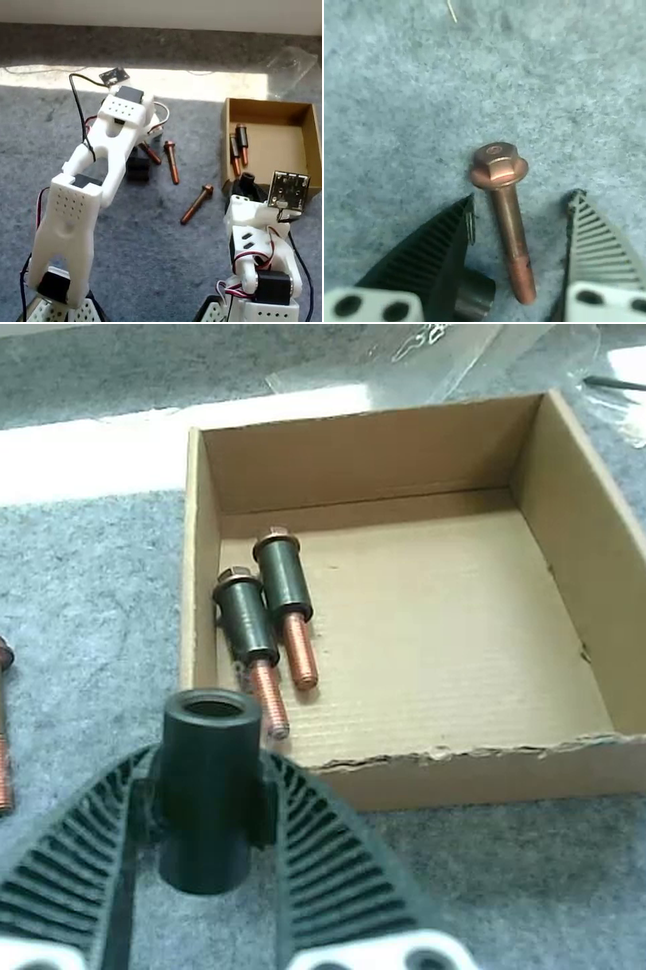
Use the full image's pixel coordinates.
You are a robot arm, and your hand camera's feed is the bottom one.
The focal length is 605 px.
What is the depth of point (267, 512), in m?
0.294
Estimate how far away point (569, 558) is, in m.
0.241
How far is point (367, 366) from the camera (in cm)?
35.7
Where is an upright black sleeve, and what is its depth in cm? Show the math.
Location: (209, 795)
Edge pixels: (209, 895), (217, 690)
Size in pixels = √((217 − 209)² + (895 − 690)²) = 205 px
Actual size ≈ 4.1 cm
Depth = focal length × actual size / size in pixels = 605 × 4.1 / 205 = 12.1 cm
